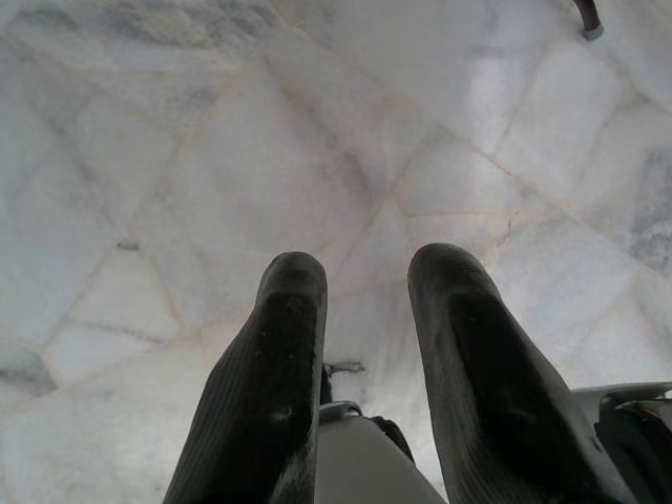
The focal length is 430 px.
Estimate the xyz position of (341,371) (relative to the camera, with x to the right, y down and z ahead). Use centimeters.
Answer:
(0.3, 18.1, 65.3)

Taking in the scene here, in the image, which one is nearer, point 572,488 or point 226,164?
point 572,488

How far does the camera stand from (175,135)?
65.6 centimetres

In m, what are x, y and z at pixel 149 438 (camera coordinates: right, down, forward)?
(-0.285, 0.277, 0.633)

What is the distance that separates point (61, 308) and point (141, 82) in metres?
0.366

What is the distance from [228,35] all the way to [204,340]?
19.00 inches

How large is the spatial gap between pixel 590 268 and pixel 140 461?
30.42 inches

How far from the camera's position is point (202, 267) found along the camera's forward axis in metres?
0.646

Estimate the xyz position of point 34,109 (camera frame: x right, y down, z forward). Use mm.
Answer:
(-469, -221, 644)

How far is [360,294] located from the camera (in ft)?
2.166

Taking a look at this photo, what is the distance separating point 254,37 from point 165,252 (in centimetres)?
37.0

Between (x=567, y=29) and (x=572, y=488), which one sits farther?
(x=567, y=29)

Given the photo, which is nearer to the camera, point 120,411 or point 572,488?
point 572,488

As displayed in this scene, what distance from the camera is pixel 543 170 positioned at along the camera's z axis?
0.701 meters

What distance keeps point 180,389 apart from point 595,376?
2.170 feet

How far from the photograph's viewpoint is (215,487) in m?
0.083

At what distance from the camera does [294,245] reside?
656 millimetres

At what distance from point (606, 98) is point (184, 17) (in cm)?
71.3

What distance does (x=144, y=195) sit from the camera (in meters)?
0.647

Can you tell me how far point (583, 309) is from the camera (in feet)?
2.278

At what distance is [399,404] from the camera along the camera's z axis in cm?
65.9
